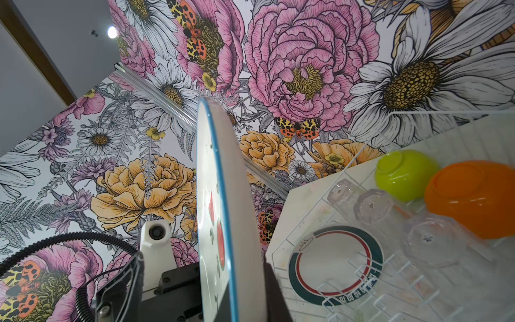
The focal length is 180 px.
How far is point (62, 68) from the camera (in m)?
1.623
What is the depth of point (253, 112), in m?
0.657
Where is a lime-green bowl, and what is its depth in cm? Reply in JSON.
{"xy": [405, 169], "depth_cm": 34.6}
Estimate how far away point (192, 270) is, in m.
0.237
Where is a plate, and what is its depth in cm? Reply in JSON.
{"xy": [335, 258], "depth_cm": 34.7}
